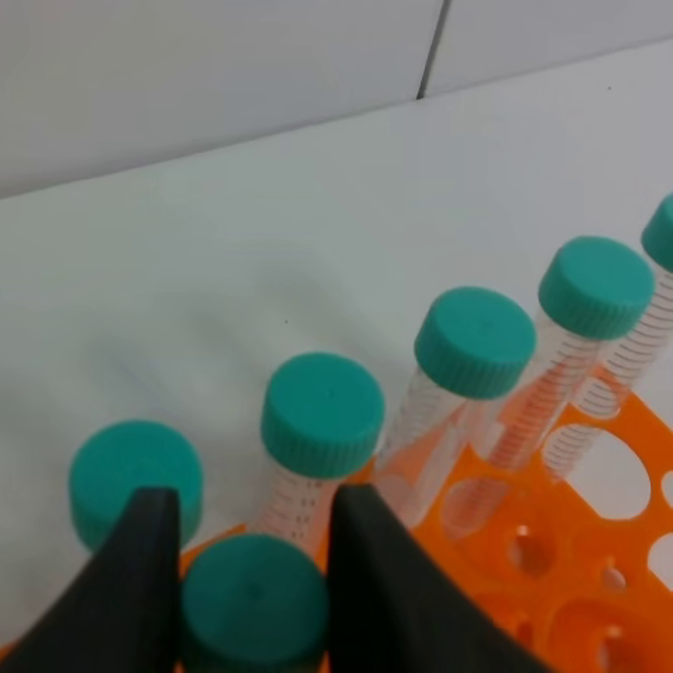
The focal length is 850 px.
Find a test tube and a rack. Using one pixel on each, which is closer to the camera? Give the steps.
Test tube: at (253, 604), depth: about 11.2 cm
Rack: at (561, 561), depth: about 23.3 cm
Compare the depths: 11.2 < 23.3
Answer: test tube
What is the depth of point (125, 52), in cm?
34.7
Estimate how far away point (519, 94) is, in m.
0.475
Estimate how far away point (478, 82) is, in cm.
47.3
